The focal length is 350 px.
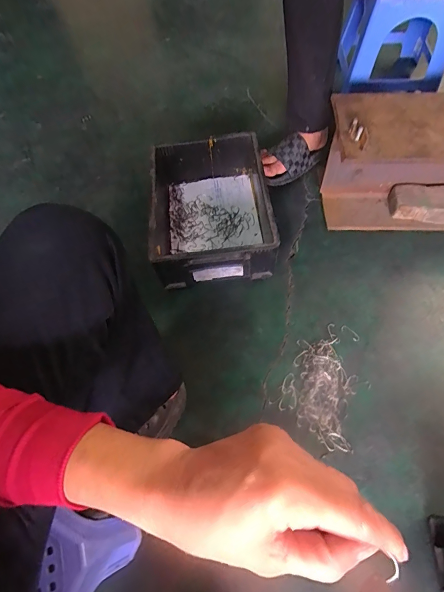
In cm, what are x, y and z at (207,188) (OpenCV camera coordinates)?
(-3.6, -27.1, 89.0)

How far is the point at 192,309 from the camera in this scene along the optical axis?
728mm

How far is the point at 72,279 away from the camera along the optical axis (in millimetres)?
314

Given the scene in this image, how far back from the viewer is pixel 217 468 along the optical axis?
0.187m

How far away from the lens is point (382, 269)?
2.546ft

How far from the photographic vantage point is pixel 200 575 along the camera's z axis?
53.4cm

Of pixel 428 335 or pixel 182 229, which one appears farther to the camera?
pixel 182 229

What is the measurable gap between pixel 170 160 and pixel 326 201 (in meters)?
0.392

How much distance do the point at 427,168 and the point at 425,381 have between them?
0.502 metres

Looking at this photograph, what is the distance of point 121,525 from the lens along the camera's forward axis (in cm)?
52.0

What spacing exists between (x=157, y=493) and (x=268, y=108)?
115.6cm

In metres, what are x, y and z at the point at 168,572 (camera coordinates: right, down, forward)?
(-0.082, 0.421, 0.537)

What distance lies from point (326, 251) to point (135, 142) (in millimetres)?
625

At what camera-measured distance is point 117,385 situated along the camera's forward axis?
0.432 metres

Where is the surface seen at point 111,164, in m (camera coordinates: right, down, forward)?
(-0.298, -0.355, 0.947)

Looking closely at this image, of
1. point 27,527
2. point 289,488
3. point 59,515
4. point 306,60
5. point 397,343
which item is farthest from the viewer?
point 306,60

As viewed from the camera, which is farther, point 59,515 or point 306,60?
point 306,60

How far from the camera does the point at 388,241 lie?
810 mm

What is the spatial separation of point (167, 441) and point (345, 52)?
4.163 feet

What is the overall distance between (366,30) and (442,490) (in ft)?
3.398

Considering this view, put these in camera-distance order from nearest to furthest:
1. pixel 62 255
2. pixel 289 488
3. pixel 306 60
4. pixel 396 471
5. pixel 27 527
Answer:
1. pixel 289 488
2. pixel 62 255
3. pixel 27 527
4. pixel 396 471
5. pixel 306 60

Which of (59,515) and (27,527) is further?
(59,515)

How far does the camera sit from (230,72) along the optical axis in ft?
3.764
